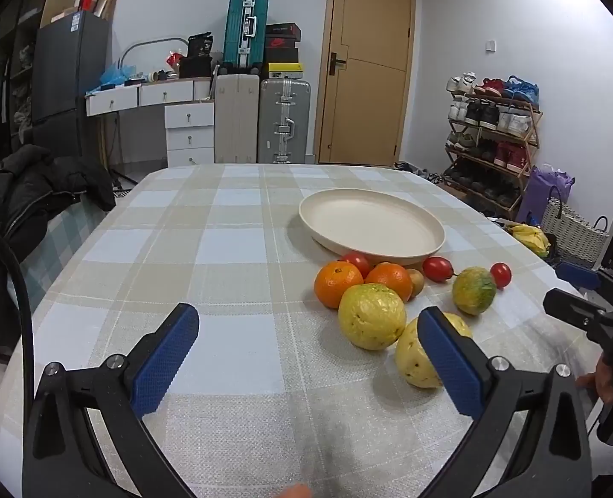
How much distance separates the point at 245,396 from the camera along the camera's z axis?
0.482 ft

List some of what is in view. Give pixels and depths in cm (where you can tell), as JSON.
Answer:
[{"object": "cream plate", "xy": [425, 236], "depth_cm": 34.1}, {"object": "green-yellow fruit", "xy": [474, 289], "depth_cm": 19.9}, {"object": "shoe rack", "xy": [493, 134]}, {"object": "black jacket", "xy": [37, 193]}]

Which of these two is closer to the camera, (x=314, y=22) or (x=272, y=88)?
(x=272, y=88)

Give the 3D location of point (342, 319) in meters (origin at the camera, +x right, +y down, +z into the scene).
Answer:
(0.025, 0.050, 0.178)

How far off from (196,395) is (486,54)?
2.362 m

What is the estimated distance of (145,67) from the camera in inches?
56.58

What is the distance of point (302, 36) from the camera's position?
1.681 metres

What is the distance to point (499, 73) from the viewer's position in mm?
1166

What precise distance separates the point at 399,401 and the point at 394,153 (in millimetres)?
2776

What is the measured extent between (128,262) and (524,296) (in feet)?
1.545

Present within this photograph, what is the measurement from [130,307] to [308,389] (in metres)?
0.165

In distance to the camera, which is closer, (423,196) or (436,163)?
(423,196)

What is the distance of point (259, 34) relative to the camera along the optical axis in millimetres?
1303

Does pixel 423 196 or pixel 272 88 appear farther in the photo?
pixel 272 88

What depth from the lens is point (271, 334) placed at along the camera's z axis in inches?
7.68

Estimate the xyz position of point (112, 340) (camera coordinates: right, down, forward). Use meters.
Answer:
(-0.153, 0.076, 0.158)

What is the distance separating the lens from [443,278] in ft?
0.837

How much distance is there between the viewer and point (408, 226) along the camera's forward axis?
14.34 inches
